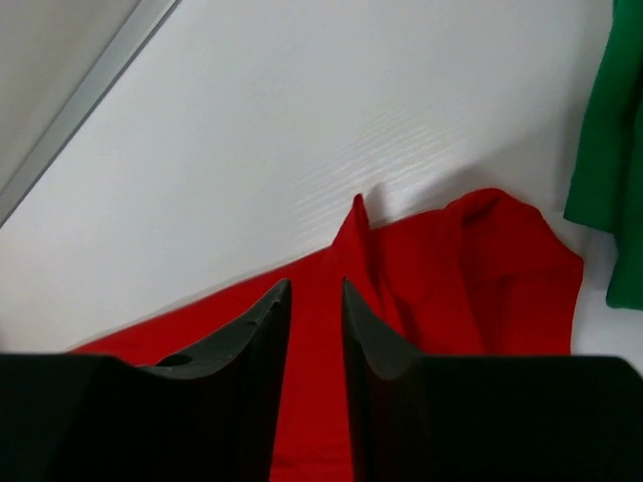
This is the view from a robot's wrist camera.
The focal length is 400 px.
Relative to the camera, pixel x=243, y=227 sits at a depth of 10.1 in.
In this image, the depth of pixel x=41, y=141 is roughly 13.6 in.
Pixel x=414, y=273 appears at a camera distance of 7.8 in.
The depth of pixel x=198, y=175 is 10.4 in.
